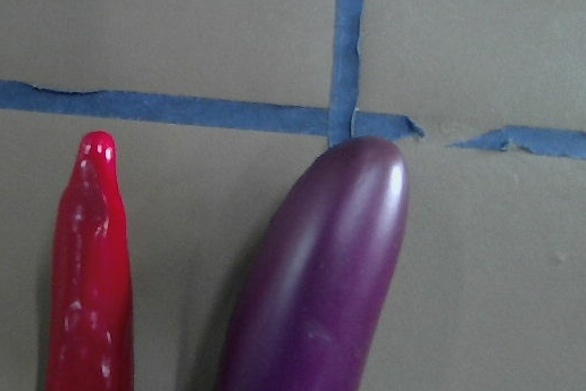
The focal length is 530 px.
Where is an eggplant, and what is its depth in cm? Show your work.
Location: (304, 319)
Edge pixels: (246, 283), (377, 319)
Size in pixels = √((377 - 246)² + (319 - 283)²) = 136 px
Actual size ≈ 4.0 cm
Distance from the camera = focal length · actual size / size in pixels = 530 · 4.0 / 136 = 15.6 cm
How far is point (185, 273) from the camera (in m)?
0.181
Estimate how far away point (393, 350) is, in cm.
18.3
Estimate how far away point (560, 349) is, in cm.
18.6
